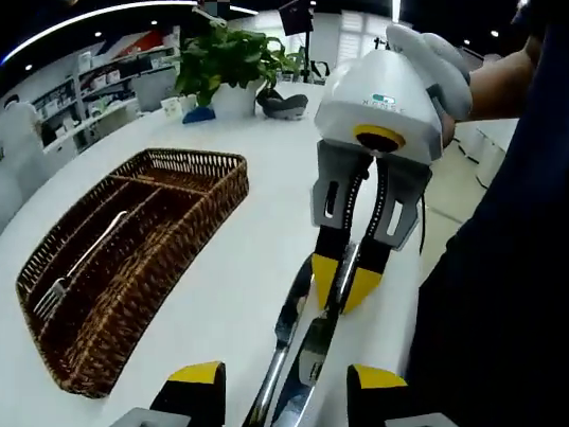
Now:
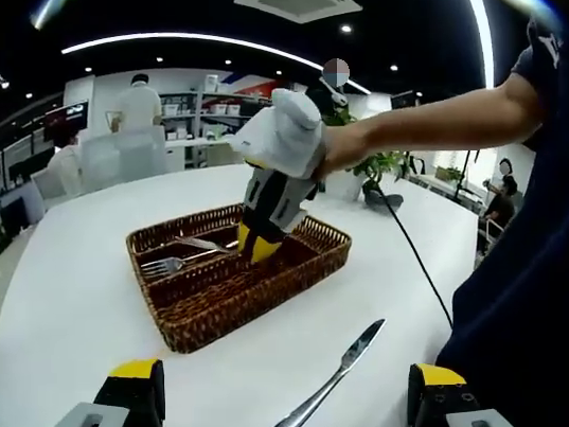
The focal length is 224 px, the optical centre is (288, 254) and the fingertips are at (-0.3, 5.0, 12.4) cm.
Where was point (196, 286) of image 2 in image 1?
[86, 306]
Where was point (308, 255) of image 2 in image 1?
[190, 203]
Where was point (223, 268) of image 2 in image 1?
[104, 265]
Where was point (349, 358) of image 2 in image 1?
[285, 328]
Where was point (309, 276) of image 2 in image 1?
[200, 229]
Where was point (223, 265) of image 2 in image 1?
[102, 260]
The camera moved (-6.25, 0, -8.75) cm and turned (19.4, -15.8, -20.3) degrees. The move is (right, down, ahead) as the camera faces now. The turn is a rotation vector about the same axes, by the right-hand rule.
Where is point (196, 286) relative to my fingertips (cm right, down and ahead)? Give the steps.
In image 1: (86, 306)
Lens distortion: too large to triangulate
Estimated depth ≈ 29.4 cm
Right of the camera ≈ -13.0 cm
Down from the camera ≈ 4.5 cm
From the fingertips = (right, down, depth) - fingertips = (-13.0, 4.5, 29.4) - (-0.3, 5.0, 12.4) = (-12.7, -0.5, 17.0) cm
Between the fingers? no
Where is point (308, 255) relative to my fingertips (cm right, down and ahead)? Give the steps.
In image 1: (190, 203)
Lens distortion: too large to triangulate
Estimated depth ≈ 37.0 cm
Right of the camera = (x - centre x) * depth / focal length = (308 - 288) * 37.0 / 224 = 3.3 cm
Down from the camera = (y - centre y) * depth / focal length = (255 - 254) * 37.0 / 224 = 0.2 cm
From the fingertips = (right, down, depth) - fingertips = (3.3, 0.2, 37.0) - (-0.3, 5.0, 12.4) = (3.6, -4.8, 24.6) cm
Between the fingers? no
